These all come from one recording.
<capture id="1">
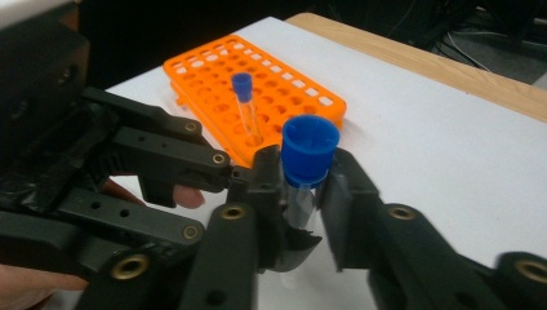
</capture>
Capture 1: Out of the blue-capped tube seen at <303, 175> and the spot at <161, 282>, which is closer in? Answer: Pretty sure it's the spot at <161, 282>.
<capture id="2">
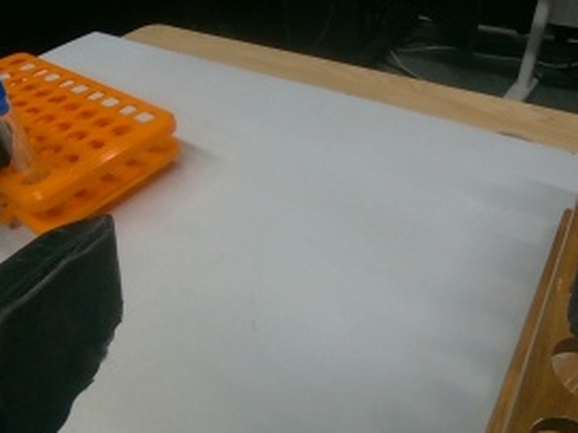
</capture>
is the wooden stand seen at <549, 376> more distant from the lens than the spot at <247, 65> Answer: No
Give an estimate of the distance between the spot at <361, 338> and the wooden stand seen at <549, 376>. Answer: Somewhere around 0.120 m.
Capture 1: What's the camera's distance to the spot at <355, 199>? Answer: Roughly 0.073 m from the viewpoint.
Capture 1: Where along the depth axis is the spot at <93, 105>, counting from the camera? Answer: About 0.125 m from the camera.
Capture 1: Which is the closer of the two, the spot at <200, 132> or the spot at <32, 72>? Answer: I'd say the spot at <32, 72>.
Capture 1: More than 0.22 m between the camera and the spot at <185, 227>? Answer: No
